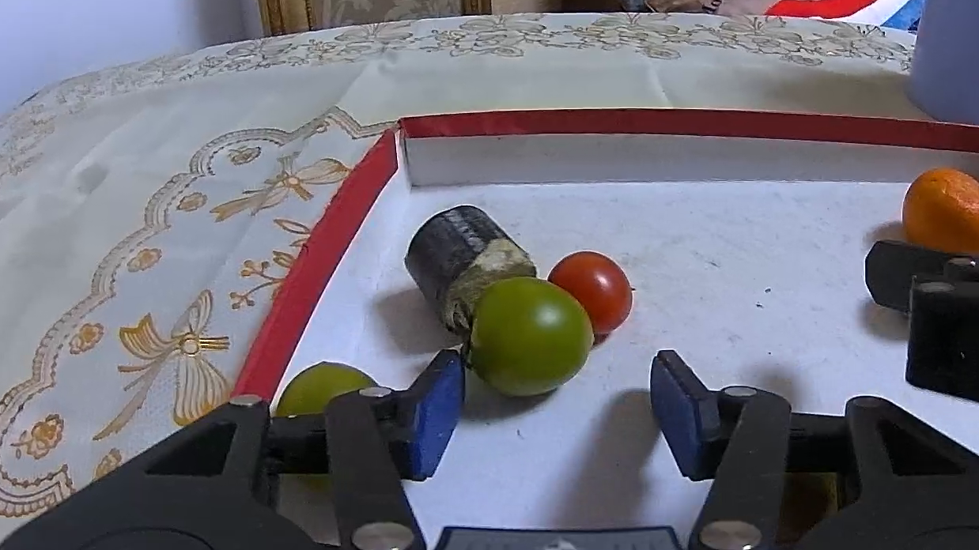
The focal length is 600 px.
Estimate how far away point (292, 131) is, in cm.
33.3
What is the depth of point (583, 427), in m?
0.159
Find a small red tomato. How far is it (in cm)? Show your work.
Location: (592, 279)
Opposite edges: (568, 255), (624, 320)
Span in pixels = √((624 - 568)² + (320 - 255)²) = 86 px
True span ≈ 2.6 cm
Depth = focal length · true span / span in pixels = 600 · 2.6 / 86 = 18.1 cm
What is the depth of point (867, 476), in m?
0.067
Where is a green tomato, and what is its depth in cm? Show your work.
Location: (531, 332)
Opposite edges: (471, 331), (592, 342)
Span in pixels = √((592 - 471)² + (342 - 331)²) = 121 px
True span ≈ 3.3 cm
Depth = focal length · true span / span in pixels = 600 · 3.3 / 121 = 16.4 cm
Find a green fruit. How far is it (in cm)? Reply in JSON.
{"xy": [319, 382], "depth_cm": 12.8}
